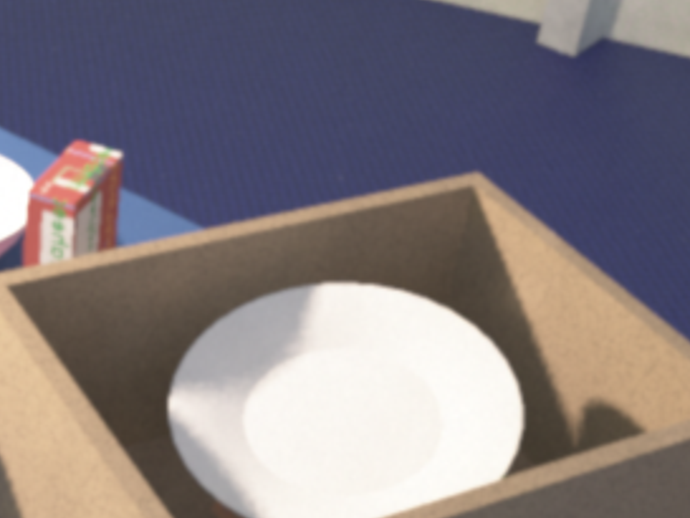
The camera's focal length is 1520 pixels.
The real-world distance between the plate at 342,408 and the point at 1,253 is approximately 42 cm.
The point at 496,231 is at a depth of 113 cm.
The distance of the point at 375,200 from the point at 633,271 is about 186 cm.
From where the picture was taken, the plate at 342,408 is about 99 cm away.
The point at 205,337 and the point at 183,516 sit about 13 cm from each other.
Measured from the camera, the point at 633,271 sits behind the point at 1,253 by 162 cm.
